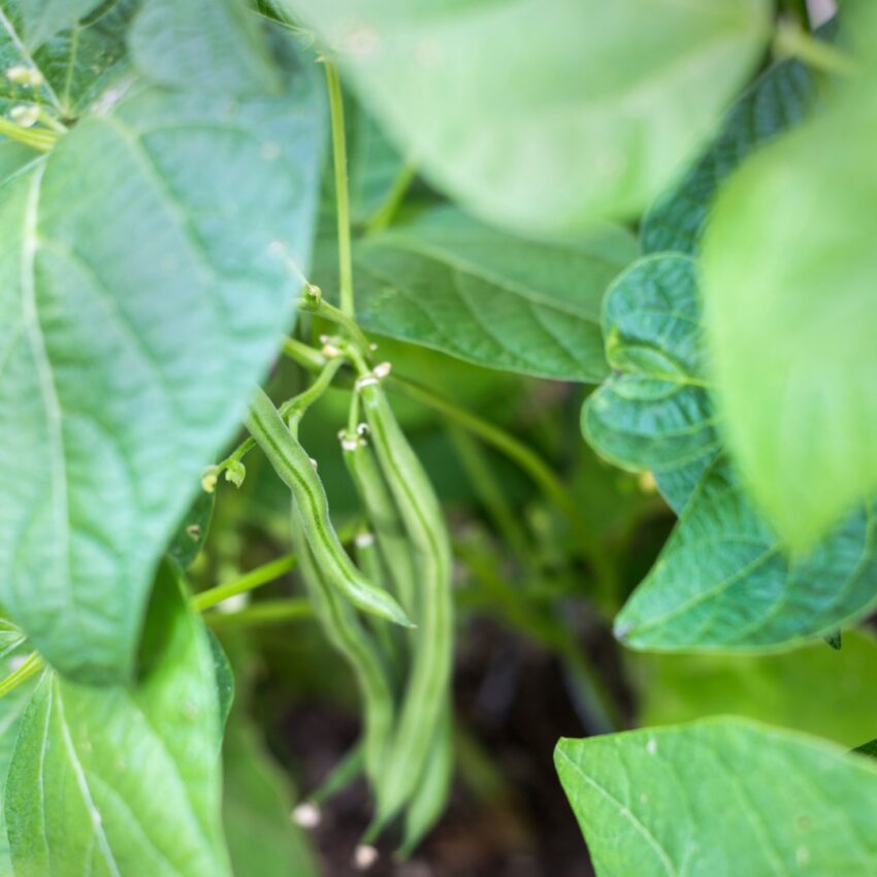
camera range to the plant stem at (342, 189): 33 centimeters.
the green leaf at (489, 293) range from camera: 37 centimeters.
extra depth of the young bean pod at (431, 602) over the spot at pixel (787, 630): 8 centimeters.
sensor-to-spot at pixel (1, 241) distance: 29 centimeters.
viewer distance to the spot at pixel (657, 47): 26 centimeters.
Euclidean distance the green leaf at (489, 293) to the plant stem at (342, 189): 6 centimeters.
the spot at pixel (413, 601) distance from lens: 37 centimeters.
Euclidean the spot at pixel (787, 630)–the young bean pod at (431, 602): 11 centimeters.
